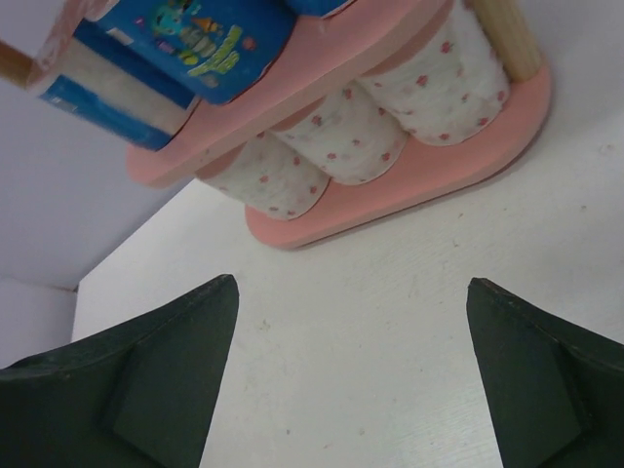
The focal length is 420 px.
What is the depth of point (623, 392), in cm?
6.3
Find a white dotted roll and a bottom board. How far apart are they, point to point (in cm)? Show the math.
White dotted roll: at (260, 175), depth ≈ 42.9 cm
Bottom board: at (433, 171), depth ≈ 40.3 cm
Gap across the image ≈ 17.0 cm
Depth gap = 42.9 − 40.3 = 2.6 cm
Distance = √(gap across the image² + depth gap²) = √(17.0² + 2.6²) = 17.2 cm
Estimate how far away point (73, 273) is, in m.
0.887
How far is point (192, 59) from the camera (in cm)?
29.7
